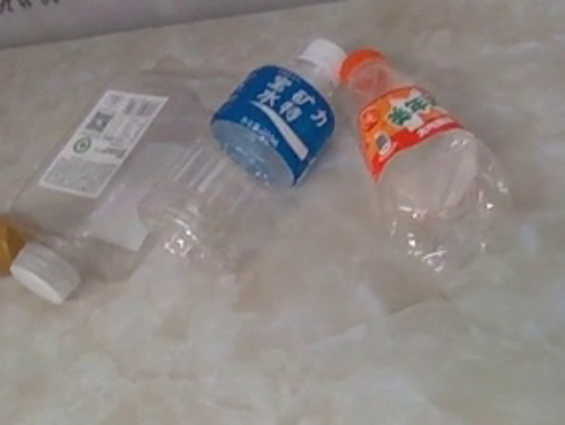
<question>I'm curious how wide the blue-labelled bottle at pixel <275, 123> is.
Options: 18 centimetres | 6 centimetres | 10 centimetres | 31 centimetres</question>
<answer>6 centimetres</answer>
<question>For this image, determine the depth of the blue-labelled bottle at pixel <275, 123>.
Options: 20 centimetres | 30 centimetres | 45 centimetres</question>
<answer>45 centimetres</answer>
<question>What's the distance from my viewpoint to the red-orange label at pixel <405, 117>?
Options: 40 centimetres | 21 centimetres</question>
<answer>40 centimetres</answer>
